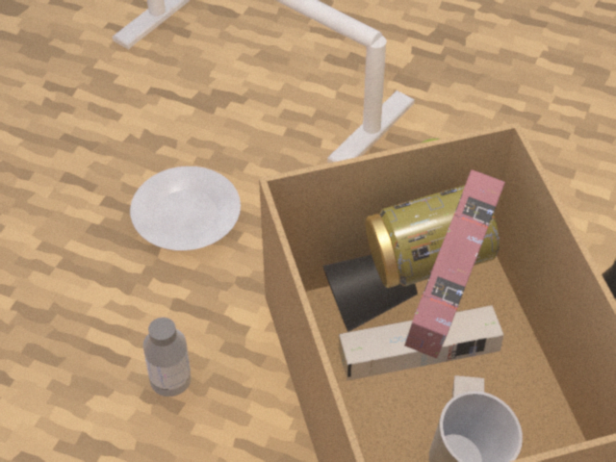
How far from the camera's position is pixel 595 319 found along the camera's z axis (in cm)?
125.5

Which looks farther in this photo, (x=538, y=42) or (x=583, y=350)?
(x=538, y=42)

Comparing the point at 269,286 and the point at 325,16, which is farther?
the point at 325,16

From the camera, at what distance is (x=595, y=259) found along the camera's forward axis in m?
1.52

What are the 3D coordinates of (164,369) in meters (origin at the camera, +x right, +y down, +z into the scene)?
(-0.160, 0.153, 1.354)

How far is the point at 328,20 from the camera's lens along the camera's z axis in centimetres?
154.7

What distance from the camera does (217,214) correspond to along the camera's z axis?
1565 millimetres

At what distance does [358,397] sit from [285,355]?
100mm

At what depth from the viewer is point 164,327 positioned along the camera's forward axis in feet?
4.38

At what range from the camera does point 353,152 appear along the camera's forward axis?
5.321 ft

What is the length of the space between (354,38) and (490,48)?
1.015ft

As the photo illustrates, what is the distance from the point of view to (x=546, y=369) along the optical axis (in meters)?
1.42

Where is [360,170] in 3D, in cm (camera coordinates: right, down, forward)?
(5.8, -6.6, 134.4)

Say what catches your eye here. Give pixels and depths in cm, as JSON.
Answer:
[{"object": "plate", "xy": [185, 208], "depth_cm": 157.2}]

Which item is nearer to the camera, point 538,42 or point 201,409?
point 201,409

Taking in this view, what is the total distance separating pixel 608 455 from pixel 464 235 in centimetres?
25.2

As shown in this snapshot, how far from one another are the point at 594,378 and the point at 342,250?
332 millimetres

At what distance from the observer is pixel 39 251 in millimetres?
1534
